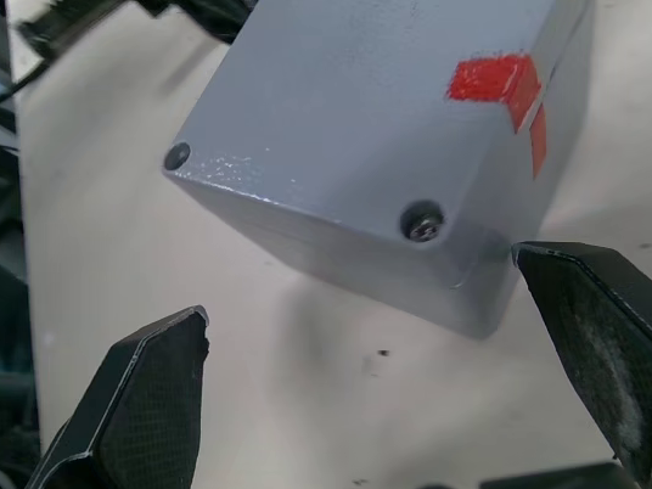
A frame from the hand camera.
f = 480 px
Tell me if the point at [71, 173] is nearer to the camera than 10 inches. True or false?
true
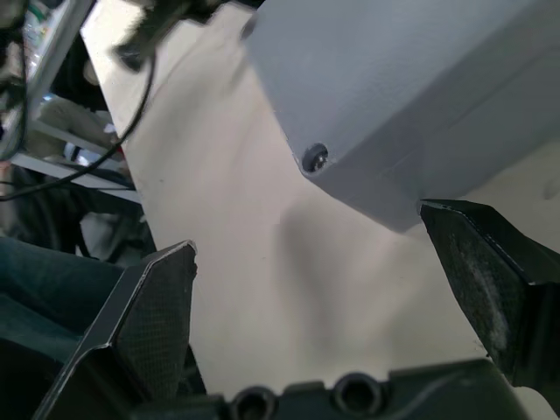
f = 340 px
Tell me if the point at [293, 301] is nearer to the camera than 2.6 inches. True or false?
false
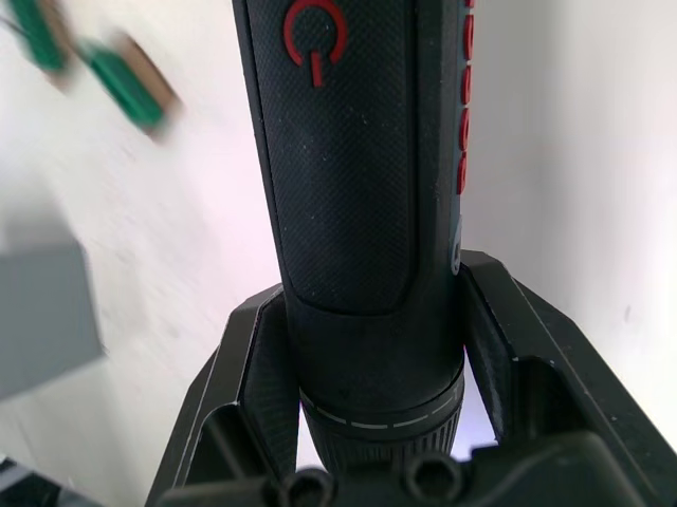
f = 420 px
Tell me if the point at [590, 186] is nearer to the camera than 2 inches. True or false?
false
